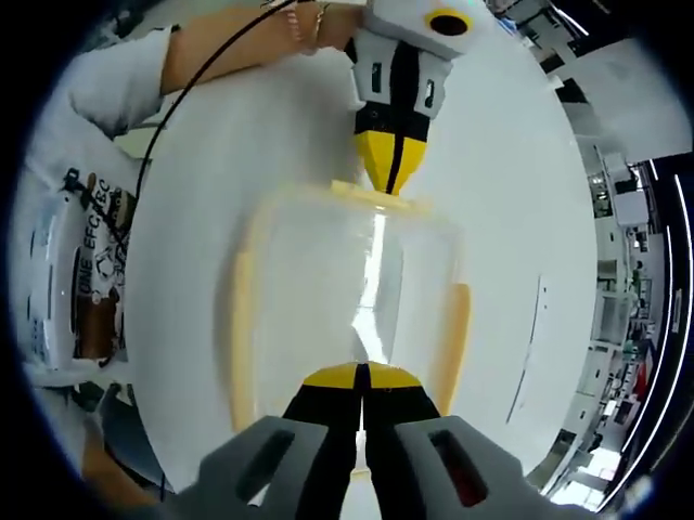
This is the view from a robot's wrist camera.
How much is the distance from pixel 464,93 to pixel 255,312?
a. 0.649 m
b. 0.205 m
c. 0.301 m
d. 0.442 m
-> d
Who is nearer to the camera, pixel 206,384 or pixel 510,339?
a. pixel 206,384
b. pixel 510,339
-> a
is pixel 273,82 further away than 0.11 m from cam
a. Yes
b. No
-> a
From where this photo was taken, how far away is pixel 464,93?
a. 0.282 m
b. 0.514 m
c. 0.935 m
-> a
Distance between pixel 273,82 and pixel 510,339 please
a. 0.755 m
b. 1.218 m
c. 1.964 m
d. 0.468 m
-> d
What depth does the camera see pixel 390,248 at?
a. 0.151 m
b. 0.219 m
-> b
